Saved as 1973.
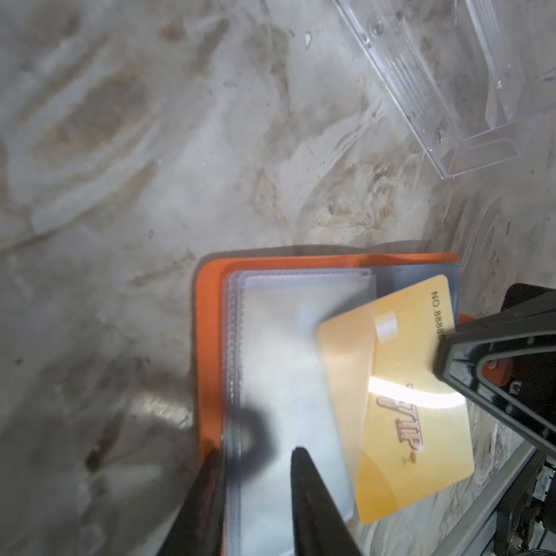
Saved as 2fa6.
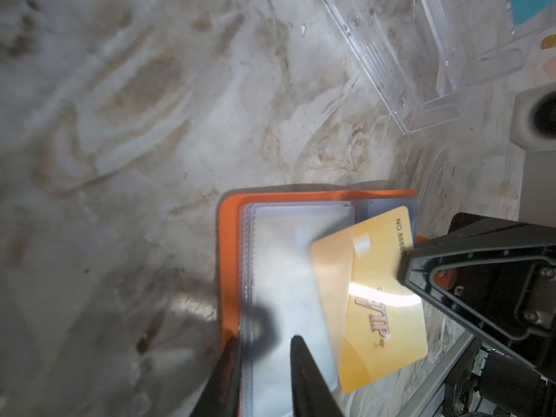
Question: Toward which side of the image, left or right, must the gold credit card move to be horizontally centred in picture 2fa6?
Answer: left

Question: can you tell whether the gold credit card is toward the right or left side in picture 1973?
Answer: right

